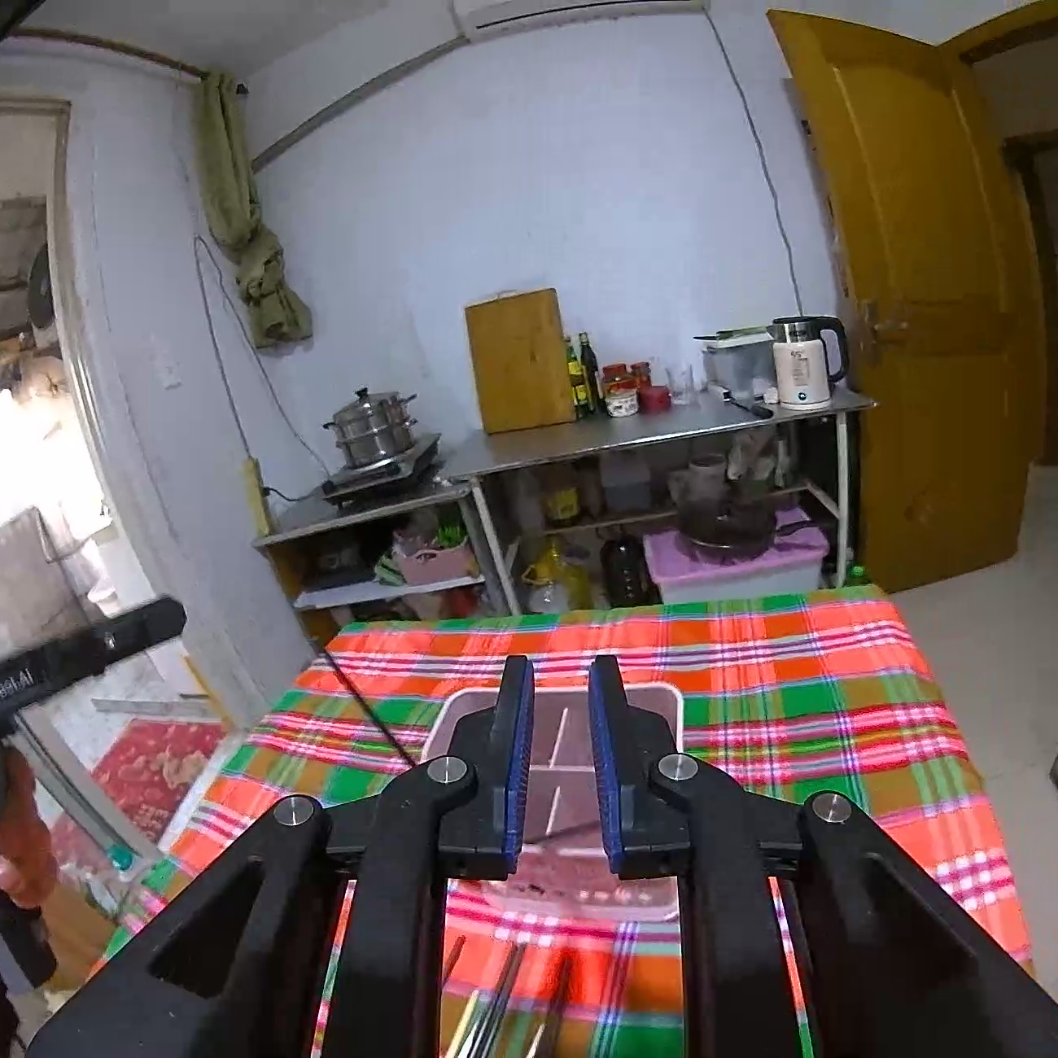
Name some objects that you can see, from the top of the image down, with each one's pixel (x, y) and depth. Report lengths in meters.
- wooden cutting board: [518, 349]; 1.524 m
- clear plastic container: [744, 365]; 1.327 m
- white electric kettle: [805, 380]; 1.111 m
- clear plastic container: [626, 478]; 1.591 m
- black frying pan: [726, 531]; 1.364 m
- pink storage box: [793, 564]; 1.303 m
- pink plastic basket: [426, 566]; 1.394 m
- clear plastic container: [562, 870]; 0.242 m

